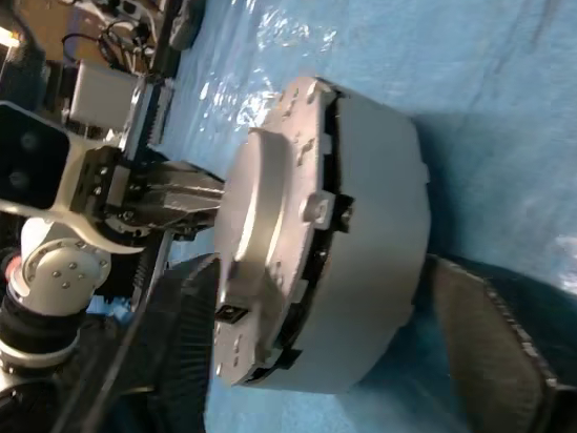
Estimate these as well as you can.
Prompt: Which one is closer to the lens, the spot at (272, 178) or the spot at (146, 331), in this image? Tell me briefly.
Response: the spot at (146, 331)

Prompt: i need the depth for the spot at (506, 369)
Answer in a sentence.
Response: The camera is 6.6 cm from the spot at (506, 369).

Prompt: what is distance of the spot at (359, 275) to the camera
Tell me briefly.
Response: Roughly 8.9 cm from the viewpoint.

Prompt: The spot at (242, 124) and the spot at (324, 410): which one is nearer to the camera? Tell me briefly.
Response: Closer: the spot at (324, 410)

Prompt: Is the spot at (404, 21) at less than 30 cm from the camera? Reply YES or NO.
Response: YES.

